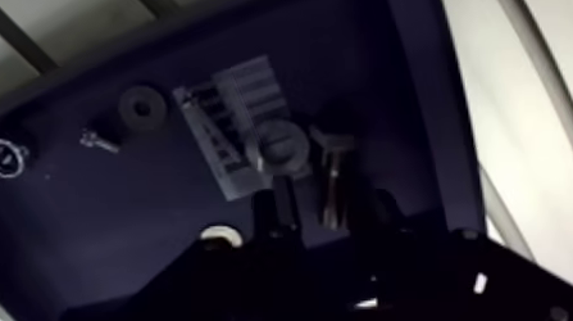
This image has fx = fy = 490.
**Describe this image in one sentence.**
A dim wrist-camera view, with the dark gripper at the bottom, of a dark bin holding a few ring-shaped parts, a small screw and a clear plastic bag or packet.

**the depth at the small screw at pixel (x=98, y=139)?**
17.0 cm

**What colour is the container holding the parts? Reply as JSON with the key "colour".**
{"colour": "dark blue"}

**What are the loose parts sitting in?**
a shallow bin or tray

